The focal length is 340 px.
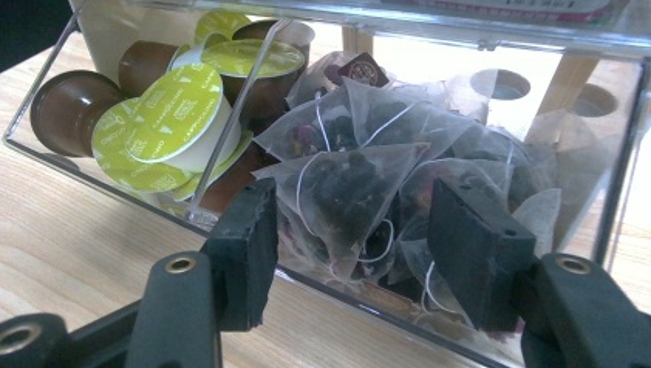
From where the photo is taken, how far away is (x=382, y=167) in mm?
127

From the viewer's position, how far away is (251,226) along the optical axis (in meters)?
0.070

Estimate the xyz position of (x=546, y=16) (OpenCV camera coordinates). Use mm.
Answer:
(56, -43, 85)

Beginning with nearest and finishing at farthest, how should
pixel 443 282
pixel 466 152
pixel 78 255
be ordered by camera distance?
pixel 443 282, pixel 466 152, pixel 78 255

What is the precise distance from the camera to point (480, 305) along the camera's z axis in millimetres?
75

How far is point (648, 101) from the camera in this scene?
9.0 cm

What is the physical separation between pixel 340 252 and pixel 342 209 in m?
0.017

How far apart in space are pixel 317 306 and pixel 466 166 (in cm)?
10.4

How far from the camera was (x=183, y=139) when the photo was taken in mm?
138

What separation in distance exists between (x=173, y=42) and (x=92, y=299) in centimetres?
16.1

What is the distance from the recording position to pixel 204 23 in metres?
0.198

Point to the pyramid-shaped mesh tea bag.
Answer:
[347, 190]

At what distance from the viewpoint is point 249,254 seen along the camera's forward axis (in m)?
0.068

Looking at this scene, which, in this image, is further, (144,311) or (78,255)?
(78,255)

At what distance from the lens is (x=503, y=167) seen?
127 millimetres

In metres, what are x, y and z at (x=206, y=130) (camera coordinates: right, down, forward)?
(-0.049, -0.022, 0.138)

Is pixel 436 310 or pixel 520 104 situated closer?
pixel 436 310

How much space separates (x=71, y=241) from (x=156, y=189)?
0.383 feet
